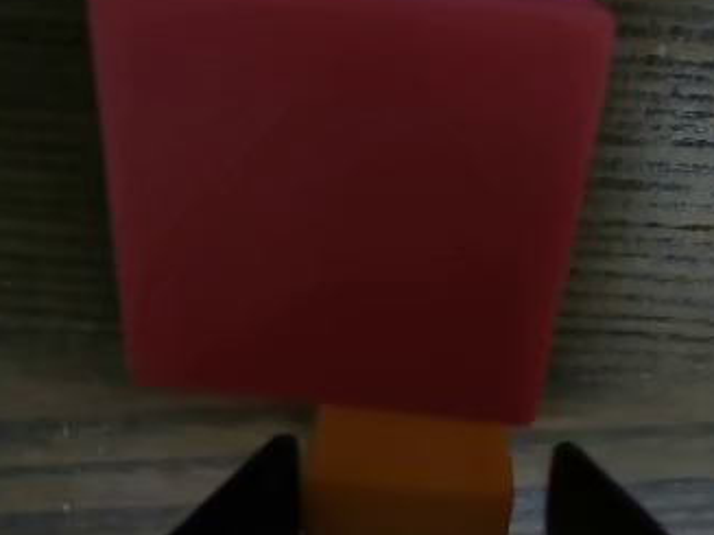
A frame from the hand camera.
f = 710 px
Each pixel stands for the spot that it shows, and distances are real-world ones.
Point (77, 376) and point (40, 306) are 0.013 m apart.
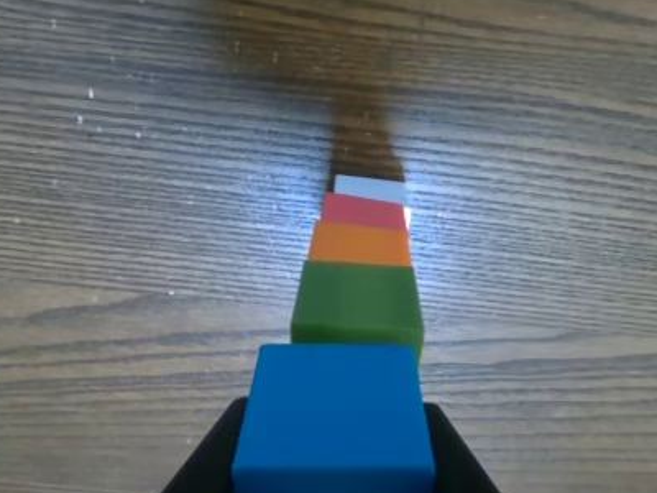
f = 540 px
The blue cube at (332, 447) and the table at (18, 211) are 0.182 m apart.
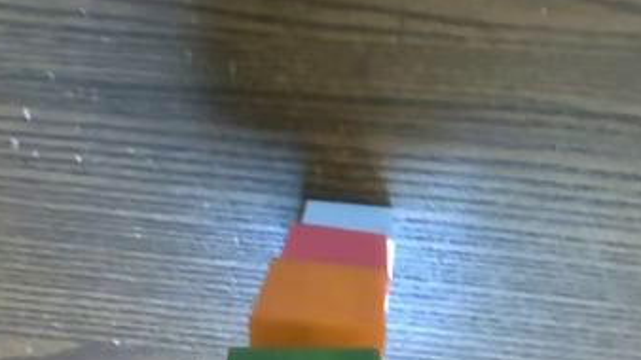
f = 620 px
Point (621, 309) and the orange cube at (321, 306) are 0.118 m apart.
